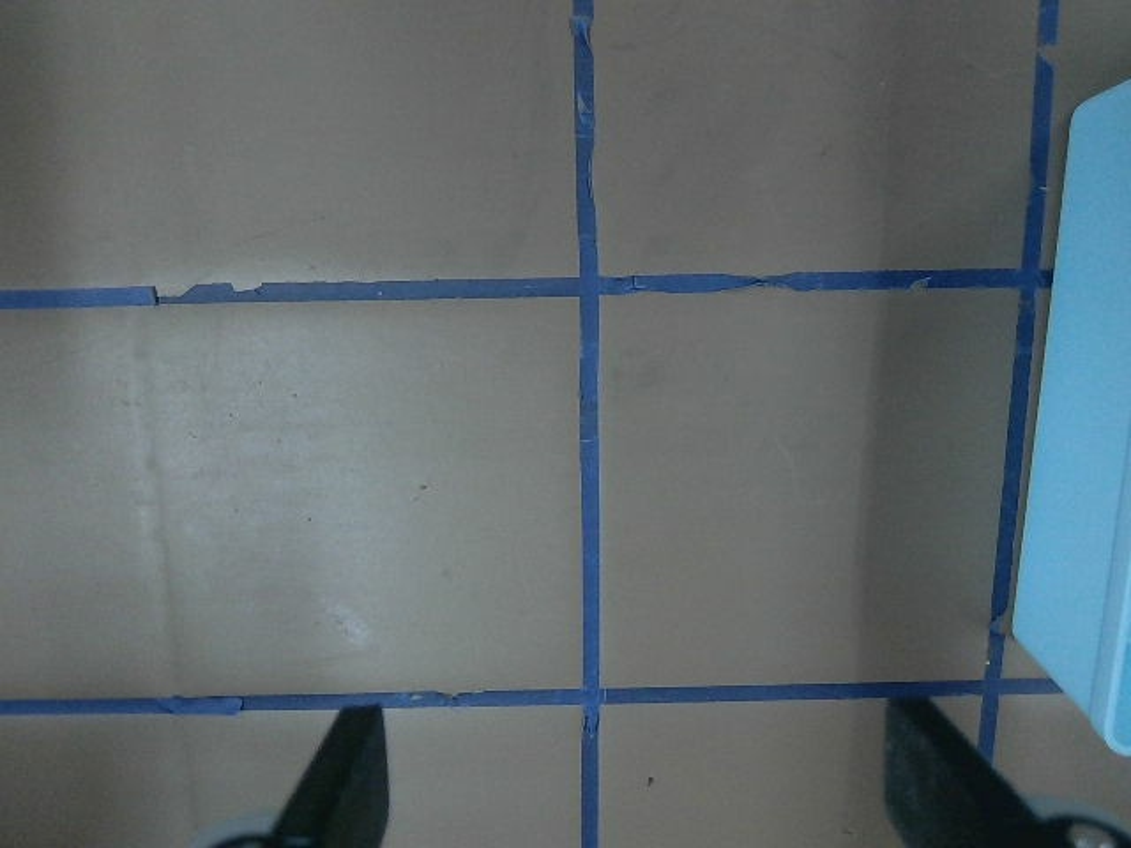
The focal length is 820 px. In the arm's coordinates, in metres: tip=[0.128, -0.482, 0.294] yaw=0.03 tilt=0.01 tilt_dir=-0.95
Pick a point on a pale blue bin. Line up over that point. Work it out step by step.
Pale blue bin: at (1073, 605)
Going straight down, the gripper lands at: (587, 462)
Error right in the picture ≈ 0.244 m
Error up in the picture ≈ -0.072 m
Picture right, in the arm's axes = (cos(yaw), sin(yaw)) = (cos(0.03), sin(0.03)) = (1.000, 0.030)
Picture up, in the arm's axes = (-sin(yaw), cos(yaw)) = (-0.030, 1.000)
Move = error right × picture right + error up × picture up = 0.244 × (1.000, 0.030) + (-0.072) × (-0.030, 1.000) = (0.246, -0.065) m
New position = tip + move = (0.128, -0.482) + (0.246, -0.065) = (0.374, -0.547) m
Length of the move = √(0.246² + (-0.065)²) = 0.254 m
Lined up before moving (within 0.02 m)? 0.254 ≥ 0.02, so no
